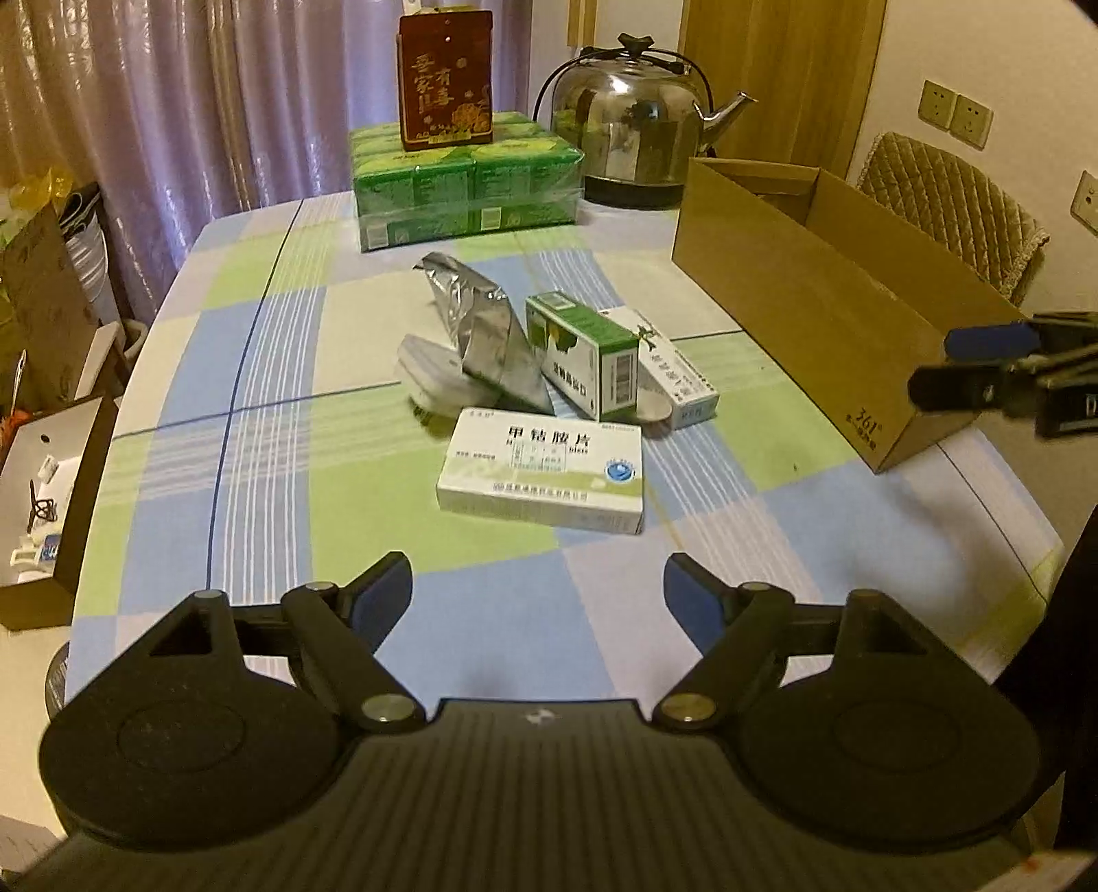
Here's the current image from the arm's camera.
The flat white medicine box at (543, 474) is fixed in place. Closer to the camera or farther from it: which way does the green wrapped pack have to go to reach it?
Closer
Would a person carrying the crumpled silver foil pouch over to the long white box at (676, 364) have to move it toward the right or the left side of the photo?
Right
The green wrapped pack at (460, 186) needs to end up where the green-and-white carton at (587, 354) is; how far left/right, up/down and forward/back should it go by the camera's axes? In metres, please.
Right 0.113 m, down 0.218 m and back 0.184 m
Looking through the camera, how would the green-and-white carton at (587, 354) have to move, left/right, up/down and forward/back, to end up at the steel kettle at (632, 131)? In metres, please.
Right 0.091 m, up 0.348 m and forward 0.259 m
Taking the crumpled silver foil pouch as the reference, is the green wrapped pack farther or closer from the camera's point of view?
Farther
